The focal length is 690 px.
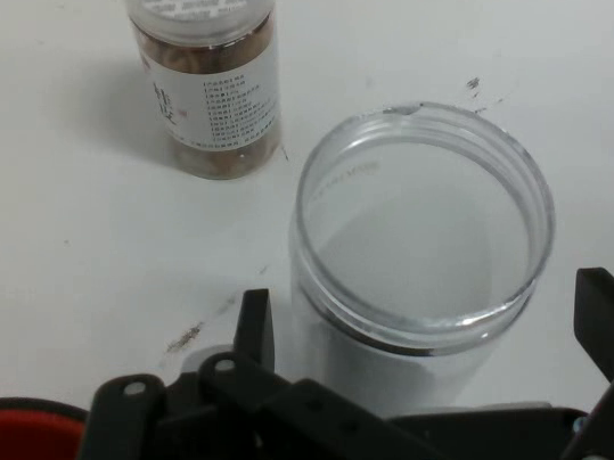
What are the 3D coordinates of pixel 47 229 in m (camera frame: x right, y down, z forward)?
(-0.133, 0.000, 0.356)

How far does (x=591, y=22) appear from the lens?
1.393 ft

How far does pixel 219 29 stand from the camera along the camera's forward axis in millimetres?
275

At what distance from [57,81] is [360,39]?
17.9 centimetres

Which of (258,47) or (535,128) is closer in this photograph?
(258,47)

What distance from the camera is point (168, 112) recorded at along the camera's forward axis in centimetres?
32.7

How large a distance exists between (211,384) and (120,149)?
27.0 cm

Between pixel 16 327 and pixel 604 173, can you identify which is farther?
pixel 604 173

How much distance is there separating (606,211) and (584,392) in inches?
3.93

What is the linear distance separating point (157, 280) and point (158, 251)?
16mm

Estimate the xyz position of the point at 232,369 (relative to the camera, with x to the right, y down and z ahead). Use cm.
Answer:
(-1.5, 2.8, 13.7)

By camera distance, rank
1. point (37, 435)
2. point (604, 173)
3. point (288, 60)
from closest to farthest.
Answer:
point (37, 435) → point (604, 173) → point (288, 60)

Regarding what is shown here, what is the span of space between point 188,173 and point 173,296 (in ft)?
0.233

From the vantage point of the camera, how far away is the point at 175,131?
0.339 meters

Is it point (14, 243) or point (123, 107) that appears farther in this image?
point (123, 107)

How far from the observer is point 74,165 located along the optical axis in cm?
37.3

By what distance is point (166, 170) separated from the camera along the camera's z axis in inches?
14.68

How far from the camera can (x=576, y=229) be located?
358 millimetres

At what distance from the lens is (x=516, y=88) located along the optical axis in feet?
1.314

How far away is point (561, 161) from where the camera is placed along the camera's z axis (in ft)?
1.238

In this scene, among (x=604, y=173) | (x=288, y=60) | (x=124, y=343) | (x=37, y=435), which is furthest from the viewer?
(x=288, y=60)

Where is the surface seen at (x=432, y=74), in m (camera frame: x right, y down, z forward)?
(0.074, -0.092, 0.405)

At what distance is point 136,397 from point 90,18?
352 mm
